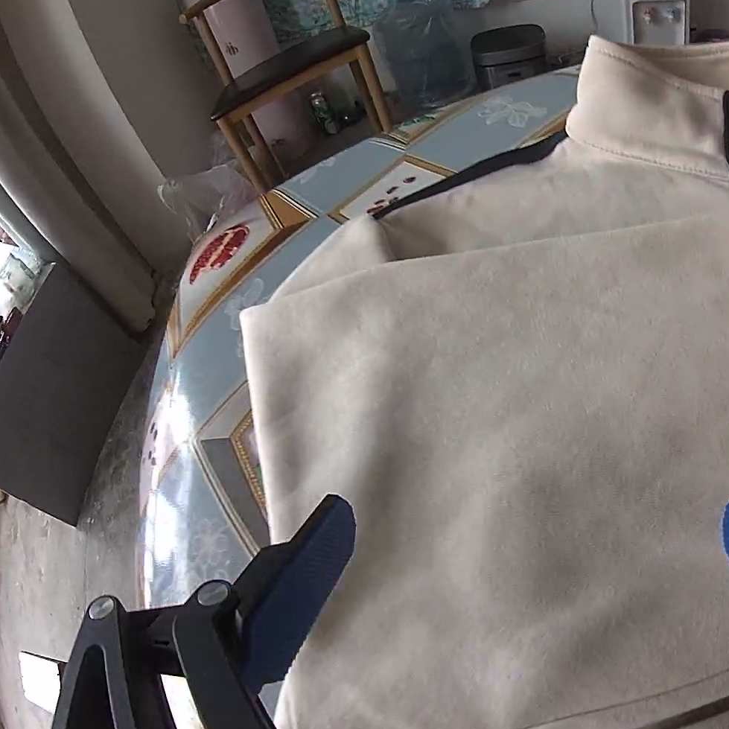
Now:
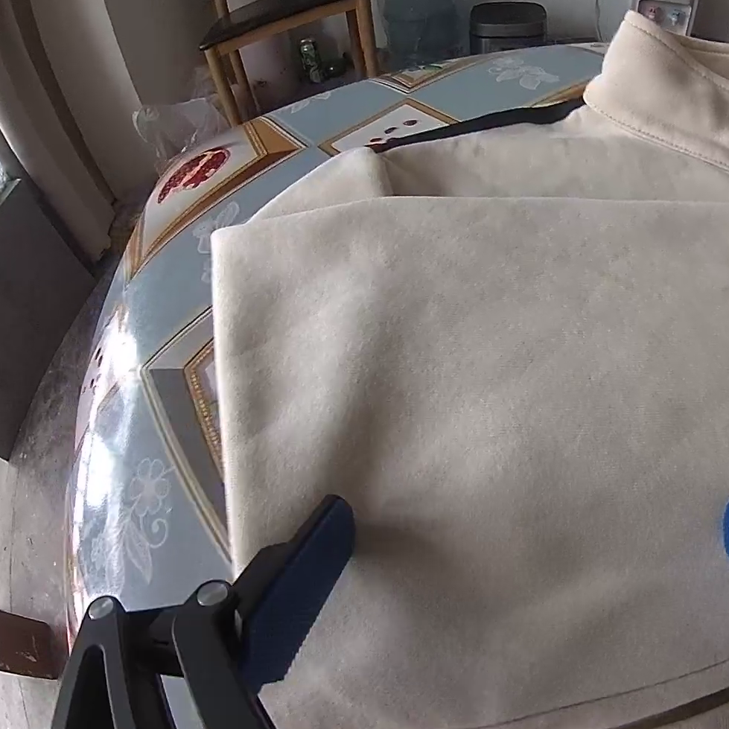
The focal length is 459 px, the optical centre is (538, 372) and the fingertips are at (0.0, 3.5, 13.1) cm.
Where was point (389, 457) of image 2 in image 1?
[407, 499]
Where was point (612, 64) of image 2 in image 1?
[585, 92]
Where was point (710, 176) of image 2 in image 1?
[696, 187]
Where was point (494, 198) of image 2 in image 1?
[486, 249]
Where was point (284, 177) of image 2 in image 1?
[300, 249]
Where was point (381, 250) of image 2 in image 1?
[388, 314]
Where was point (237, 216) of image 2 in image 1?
[262, 292]
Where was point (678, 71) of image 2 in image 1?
[650, 87]
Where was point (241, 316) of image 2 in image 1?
[273, 388]
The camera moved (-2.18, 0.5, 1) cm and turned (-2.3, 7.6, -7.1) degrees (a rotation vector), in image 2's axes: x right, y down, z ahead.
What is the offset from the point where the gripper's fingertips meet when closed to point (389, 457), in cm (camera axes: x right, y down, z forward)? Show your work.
Match in image 1: (407, 499)
Lens distortion: small
Corrected for the turn = (407, 499) rotated by (2.3, -7.6, 7.1) degrees = (325, 464)
Shift in x = 325 - 389 = -64 px
Pixels from centre = 325 - 538 = -213 px
Depth = (focal length × move right - pixels from centre × move ahead) / shift = (459 × (-2.18) - (-213) × 1) / (-64) = (-1000.62 - (-213)) / (-64) = -787.62 / (-64) = 12.3 cm
Right of the camera ≈ -4.2 cm
Down from the camera ≈ 2.4 cm
From the fingertips = (right, down, depth) - fingertips = (-4.2, 2.4, 12.3) - (0.0, 3.5, 13.1) = (-4.2, -1.1, -0.8) cm
Between the fingers? maybe
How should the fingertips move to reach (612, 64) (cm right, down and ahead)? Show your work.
Match in image 1: (585, 92)
Lens distortion: large, but it has little effect on this depth
Corrected for the turn = (585, 92) rotated by (2.3, -7.6, 7.1) degrees = (560, 73)
Shift in x = 560 - 612 = -52 px
Pixels from centre = 560 - 538 = 22 px
Depth = (focal length × move right - pixels from centre × move ahead) / shift = (459 × (-2.18) - 22 × 1) / (-52) = (-1000.62 - 22) / (-52) = -1022.62 / (-52) = 19.7 cm
Right of the camera ≈ 3.8 cm
Down from the camera ≈ -16.0 cm
From the fingertips = (right, down, depth) - fingertips = (3.8, -16.0, 19.7) - (0.0, 3.5, 13.1) = (3.8, -19.5, 6.6) cm
Between the fingers? no
